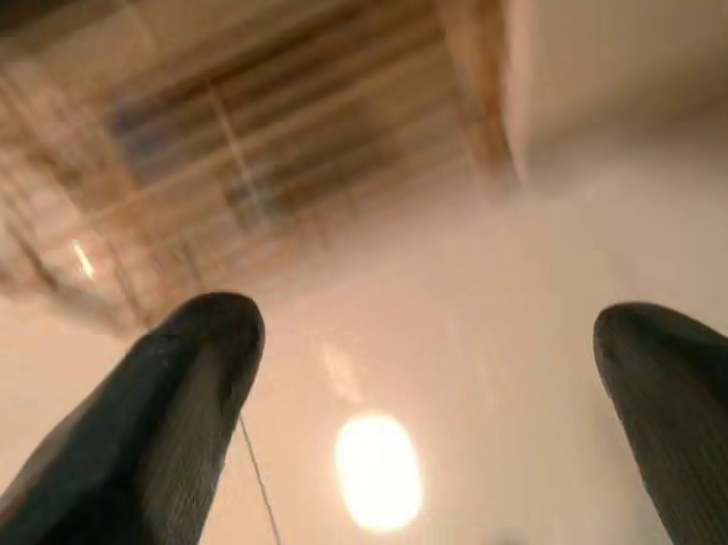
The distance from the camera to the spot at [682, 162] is 32.6 inches.
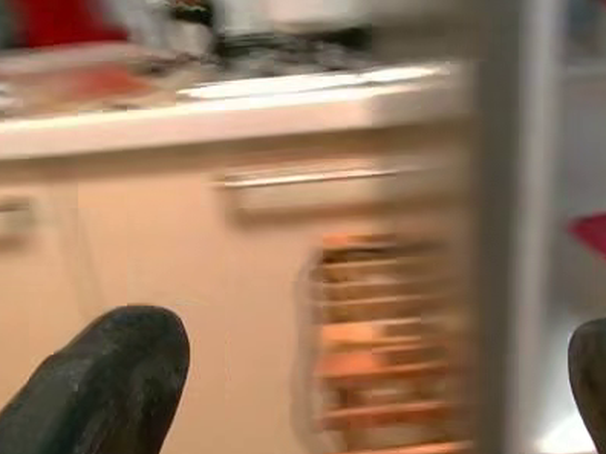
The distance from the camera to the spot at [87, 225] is 29.8 inches.
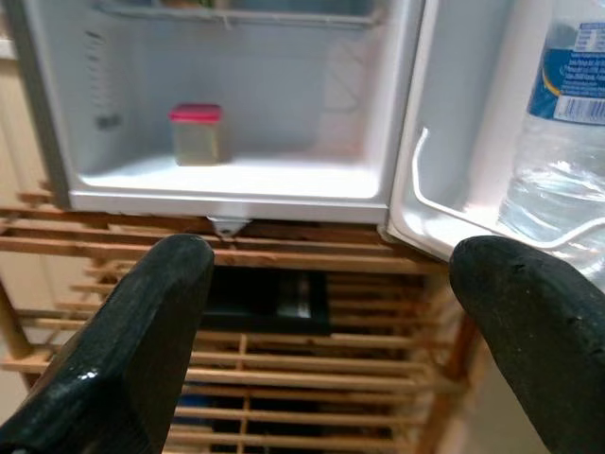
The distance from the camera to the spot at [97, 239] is 16.9 inches.
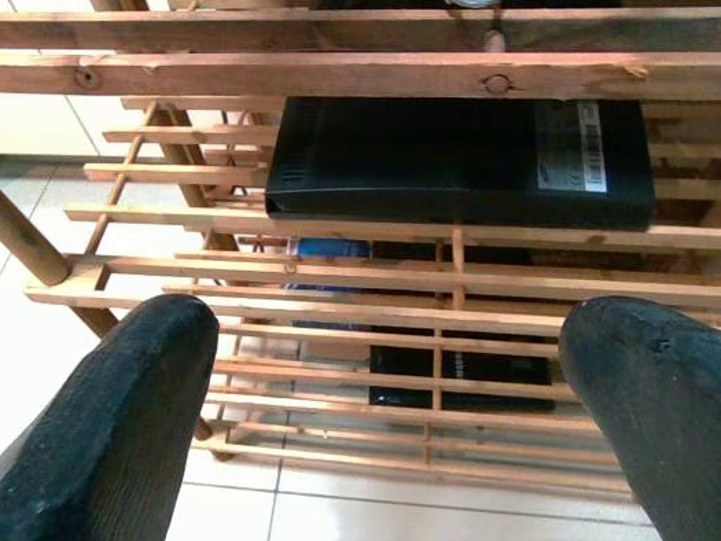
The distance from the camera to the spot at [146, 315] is 3.3 inches.
